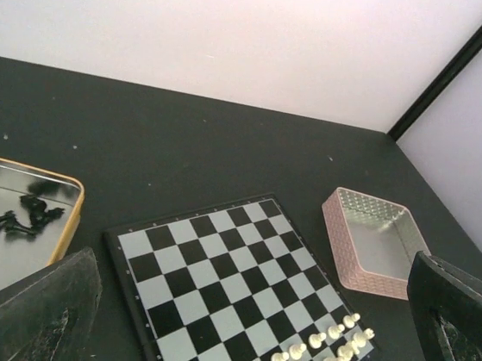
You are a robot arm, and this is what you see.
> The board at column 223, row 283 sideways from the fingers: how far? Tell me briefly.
I'd say 1.6 inches to the left.
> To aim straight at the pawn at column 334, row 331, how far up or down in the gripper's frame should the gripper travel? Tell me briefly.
12.5 inches down in the tool frame.
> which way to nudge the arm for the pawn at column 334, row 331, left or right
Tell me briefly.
Right.
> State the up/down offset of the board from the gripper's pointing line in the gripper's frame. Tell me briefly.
Approximately 9.9 inches down.
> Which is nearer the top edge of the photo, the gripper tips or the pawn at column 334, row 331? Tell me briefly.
The gripper tips are closer to the top edge than the pawn at column 334, row 331.
